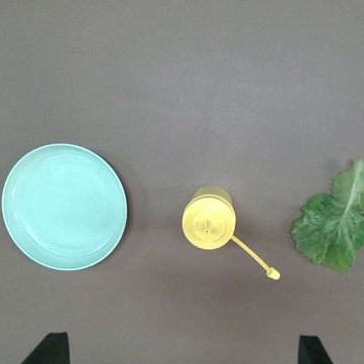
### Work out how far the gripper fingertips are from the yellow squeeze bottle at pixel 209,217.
28.4 cm.

